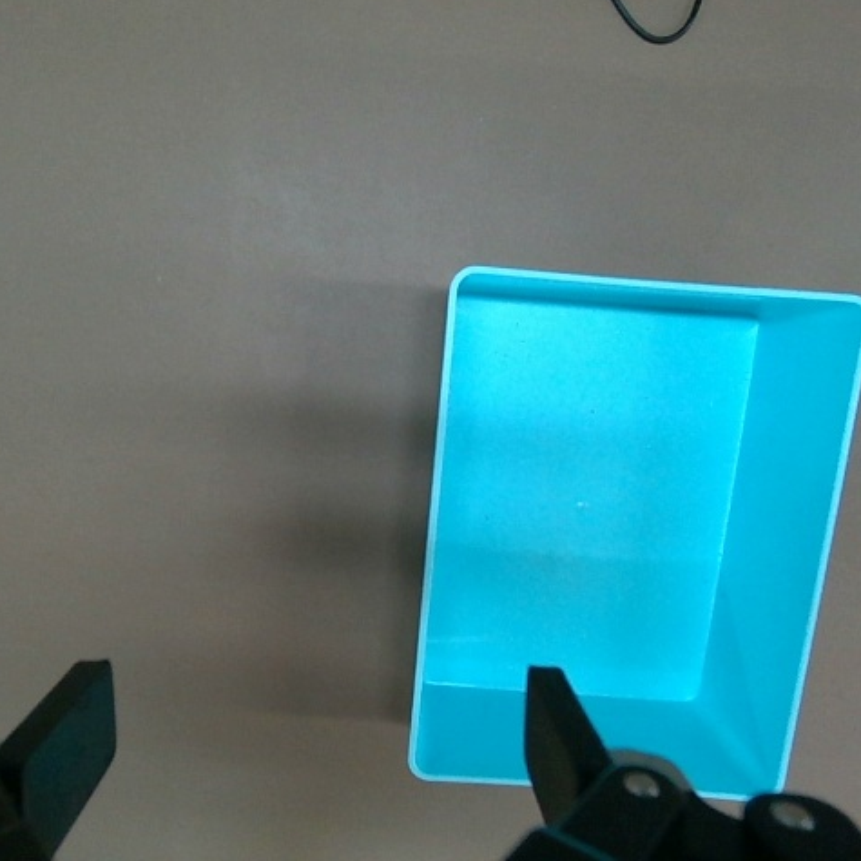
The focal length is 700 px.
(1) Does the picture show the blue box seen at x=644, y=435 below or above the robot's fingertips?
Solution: Above.
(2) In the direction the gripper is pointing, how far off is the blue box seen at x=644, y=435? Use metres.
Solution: 0.344 m.
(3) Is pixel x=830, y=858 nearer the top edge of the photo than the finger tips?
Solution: No.
